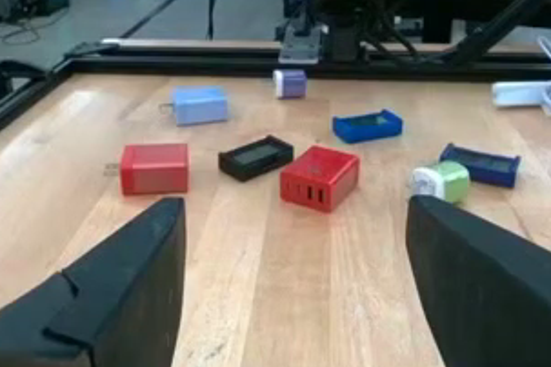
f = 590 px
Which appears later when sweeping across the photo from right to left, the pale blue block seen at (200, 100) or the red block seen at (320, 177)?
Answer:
the pale blue block
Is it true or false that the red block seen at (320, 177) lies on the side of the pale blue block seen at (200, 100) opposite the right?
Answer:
false
